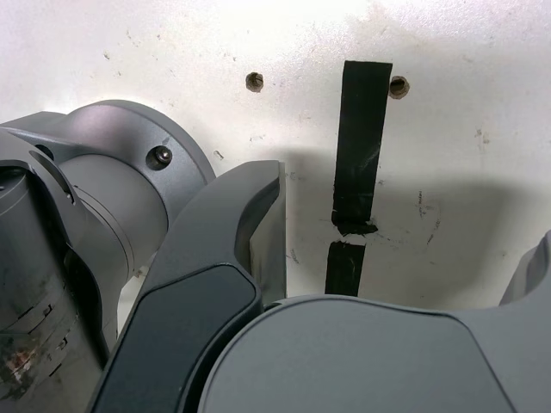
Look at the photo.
> Okay, the point at 219,31 versus the point at 385,227: which one's closer to the camera?
The point at 219,31.
> Depth to the point at 350,198, please. (Unit: metres)
0.169 m.
> Tell me the distance from the viewpoint to the point at 112,310. (Unit: metres)
0.145 m.
> distance from camera to the point at 355,119? (Unit: metres)
0.149 m.
